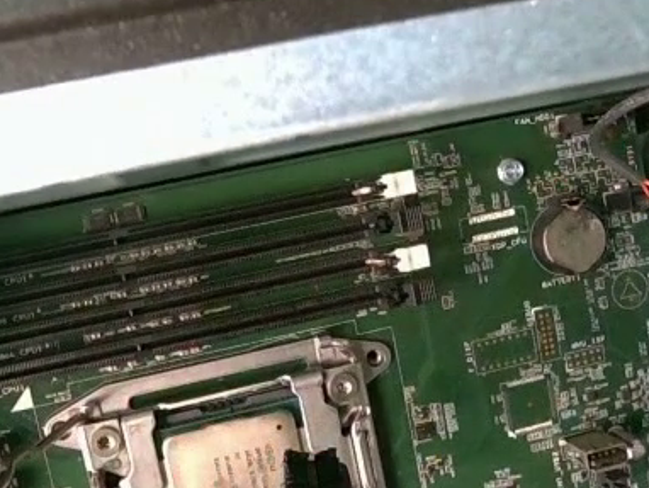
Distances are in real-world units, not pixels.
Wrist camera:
Query: How far is the spot at (607, 278) from the spot at (420, 335)?
Result: around 64 millimetres
Query: how far between the coin battery near (569, 237) and the spot at (559, 136)
Result: around 32 millimetres
Query: How far does the camera sit from the coin battery near (569, 237)?
Result: around 211 millimetres
Query: the depth at the spot at (420, 335)?
Result: around 210 millimetres
Query: Tell me the distance from the camera to the spot at (155, 226).
Result: around 193 millimetres
Query: Is the spot at (607, 278) farther from the camera than the spot at (36, 346), or is it the other way around?
Result: the spot at (607, 278)
Query: The spot at (559, 136): more than 500 millimetres from the lens or not? Yes or no?
Result: no
Query: Please compute the straight-line distance between the spot at (36, 346) and the spot at (512, 407).
Result: around 147 millimetres
